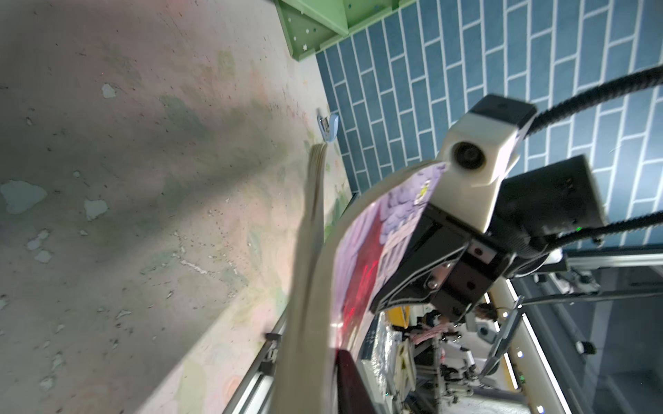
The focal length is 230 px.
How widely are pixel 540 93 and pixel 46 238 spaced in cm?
83.9

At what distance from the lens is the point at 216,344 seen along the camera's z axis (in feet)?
0.849

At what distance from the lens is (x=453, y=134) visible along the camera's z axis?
0.128 m

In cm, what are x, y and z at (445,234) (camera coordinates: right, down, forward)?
(9.0, 0.6, 16.9)

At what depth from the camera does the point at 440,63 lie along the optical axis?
22.67 inches

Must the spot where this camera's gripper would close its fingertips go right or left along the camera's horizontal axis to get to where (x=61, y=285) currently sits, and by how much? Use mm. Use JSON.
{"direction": "left", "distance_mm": 178}

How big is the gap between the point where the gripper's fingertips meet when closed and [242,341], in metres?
0.236

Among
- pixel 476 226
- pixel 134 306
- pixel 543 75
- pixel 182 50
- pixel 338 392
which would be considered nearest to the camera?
pixel 338 392

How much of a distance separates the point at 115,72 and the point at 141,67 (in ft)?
0.086

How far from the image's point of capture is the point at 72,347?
0.160 metres

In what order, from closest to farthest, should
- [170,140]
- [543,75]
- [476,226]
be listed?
[476,226] < [170,140] < [543,75]

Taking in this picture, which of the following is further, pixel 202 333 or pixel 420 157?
pixel 420 157

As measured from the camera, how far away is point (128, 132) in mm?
206

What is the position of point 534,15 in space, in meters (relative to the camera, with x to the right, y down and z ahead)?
(0.441, -0.412, 0.488)

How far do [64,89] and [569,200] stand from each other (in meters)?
0.376

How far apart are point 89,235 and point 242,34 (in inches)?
13.37

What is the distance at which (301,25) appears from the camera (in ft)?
1.510

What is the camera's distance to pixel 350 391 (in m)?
0.066

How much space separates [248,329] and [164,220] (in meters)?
0.161

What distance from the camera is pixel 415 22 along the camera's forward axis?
22.05 inches

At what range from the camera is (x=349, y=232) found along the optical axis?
0.086 m

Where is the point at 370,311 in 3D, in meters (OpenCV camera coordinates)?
(0.030, 0.049, 0.143)

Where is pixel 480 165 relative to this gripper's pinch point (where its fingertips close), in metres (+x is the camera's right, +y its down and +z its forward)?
(0.087, -0.082, 0.033)

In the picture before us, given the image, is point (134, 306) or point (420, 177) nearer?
point (420, 177)

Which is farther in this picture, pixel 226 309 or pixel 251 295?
pixel 251 295

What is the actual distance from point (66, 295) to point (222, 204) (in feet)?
0.505

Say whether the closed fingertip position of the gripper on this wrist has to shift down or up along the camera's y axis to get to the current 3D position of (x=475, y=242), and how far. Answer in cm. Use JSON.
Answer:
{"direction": "up", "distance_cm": 4.0}
